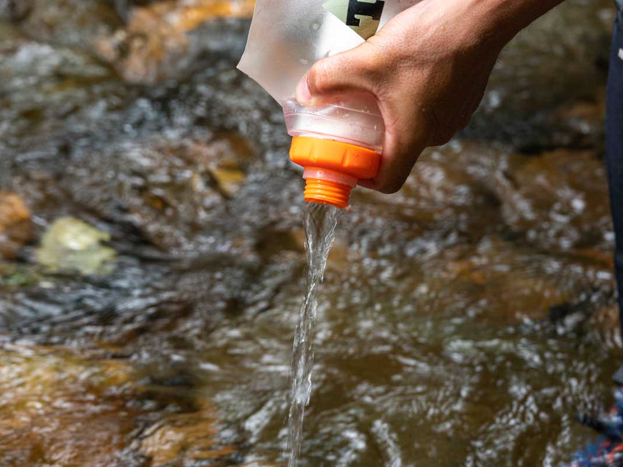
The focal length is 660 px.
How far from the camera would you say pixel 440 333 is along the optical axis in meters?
2.40

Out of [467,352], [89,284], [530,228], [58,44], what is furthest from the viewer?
[58,44]

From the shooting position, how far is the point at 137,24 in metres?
5.89

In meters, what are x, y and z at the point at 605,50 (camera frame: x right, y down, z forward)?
(2.27, -1.42, 5.07)

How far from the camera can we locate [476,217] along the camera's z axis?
3.33 metres

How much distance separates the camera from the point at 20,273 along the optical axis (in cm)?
273

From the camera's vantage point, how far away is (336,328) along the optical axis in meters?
2.44

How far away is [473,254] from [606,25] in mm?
3447

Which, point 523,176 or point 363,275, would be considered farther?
point 523,176

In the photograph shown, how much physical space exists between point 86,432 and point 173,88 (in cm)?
323

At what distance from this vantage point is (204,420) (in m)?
1.93

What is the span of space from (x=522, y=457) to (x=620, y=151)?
0.88 meters

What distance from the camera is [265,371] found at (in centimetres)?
218

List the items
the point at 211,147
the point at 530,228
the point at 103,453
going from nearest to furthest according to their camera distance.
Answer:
1. the point at 103,453
2. the point at 530,228
3. the point at 211,147

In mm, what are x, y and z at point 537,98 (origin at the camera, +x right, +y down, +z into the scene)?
(1562, -935, 4532)

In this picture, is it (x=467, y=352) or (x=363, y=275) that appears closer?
(x=467, y=352)

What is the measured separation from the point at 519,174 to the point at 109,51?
366 centimetres

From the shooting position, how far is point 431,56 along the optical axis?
1210 millimetres

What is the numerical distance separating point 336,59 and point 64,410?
1329mm

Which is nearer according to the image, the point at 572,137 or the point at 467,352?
the point at 467,352

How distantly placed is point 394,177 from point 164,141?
286 centimetres

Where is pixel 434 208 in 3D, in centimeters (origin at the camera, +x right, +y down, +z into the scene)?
(64, -13, 345)

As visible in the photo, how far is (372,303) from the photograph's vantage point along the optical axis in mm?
2603
